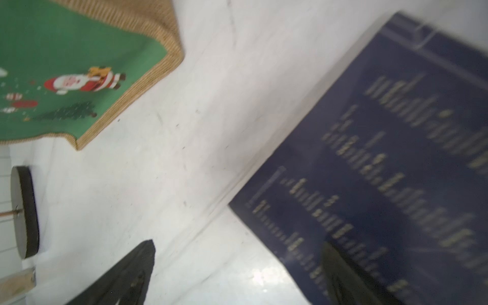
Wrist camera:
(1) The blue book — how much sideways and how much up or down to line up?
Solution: To face the blue book head-on, the hand should translate 6.2 cm to the right and 4.2 cm up.
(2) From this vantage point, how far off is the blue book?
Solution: The blue book has a depth from the camera of 7.8 cm.
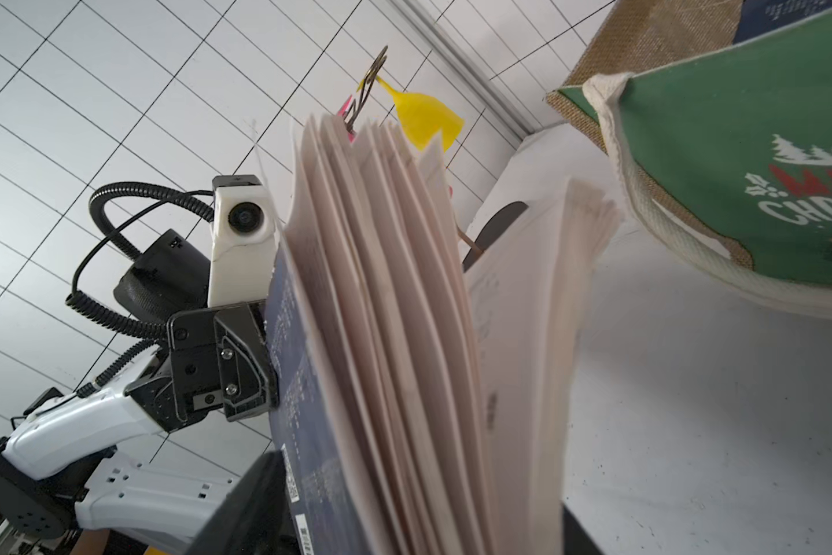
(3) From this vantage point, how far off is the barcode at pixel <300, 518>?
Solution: The barcode at pixel <300, 518> has a depth from the camera of 8.2 cm.
